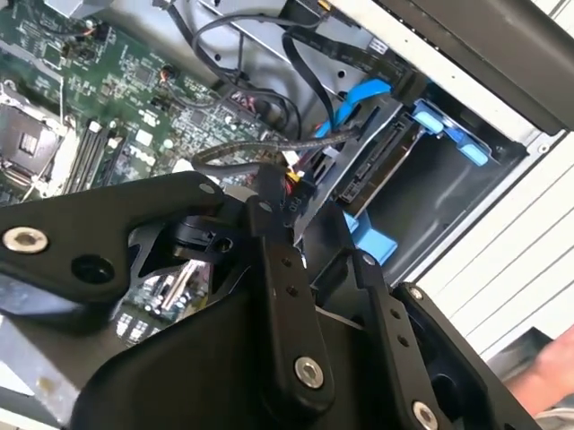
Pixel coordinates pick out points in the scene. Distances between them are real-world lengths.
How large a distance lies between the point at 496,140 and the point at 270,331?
0.173 meters

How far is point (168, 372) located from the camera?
0.063m

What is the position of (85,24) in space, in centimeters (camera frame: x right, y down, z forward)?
(-16.9, -16.0, 29.7)

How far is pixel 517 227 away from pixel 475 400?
35.4 centimetres

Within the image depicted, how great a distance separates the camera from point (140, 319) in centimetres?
42.8

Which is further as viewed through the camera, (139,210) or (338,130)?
(338,130)

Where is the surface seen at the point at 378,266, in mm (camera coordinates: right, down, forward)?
(32, 18, 123)

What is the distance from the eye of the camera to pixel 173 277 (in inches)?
15.91

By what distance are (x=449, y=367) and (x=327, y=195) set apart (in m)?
0.133

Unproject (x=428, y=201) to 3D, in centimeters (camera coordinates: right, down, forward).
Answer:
(9.9, -0.9, 24.7)

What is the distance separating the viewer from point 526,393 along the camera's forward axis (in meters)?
0.662

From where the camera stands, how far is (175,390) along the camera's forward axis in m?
0.061

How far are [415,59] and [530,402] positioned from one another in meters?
0.768

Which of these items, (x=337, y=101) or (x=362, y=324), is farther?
(x=337, y=101)

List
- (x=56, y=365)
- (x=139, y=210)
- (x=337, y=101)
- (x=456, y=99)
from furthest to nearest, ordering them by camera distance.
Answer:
(x=337, y=101) → (x=456, y=99) → (x=139, y=210) → (x=56, y=365)

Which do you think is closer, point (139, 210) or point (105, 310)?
point (105, 310)

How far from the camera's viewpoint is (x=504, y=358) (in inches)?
27.27

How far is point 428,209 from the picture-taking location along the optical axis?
24.2 cm

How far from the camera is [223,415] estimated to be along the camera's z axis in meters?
0.061

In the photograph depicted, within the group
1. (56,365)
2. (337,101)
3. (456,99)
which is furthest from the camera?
(337,101)

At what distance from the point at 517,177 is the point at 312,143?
4.41 inches

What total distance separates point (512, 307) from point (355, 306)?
1.383ft

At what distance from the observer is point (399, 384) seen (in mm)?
74
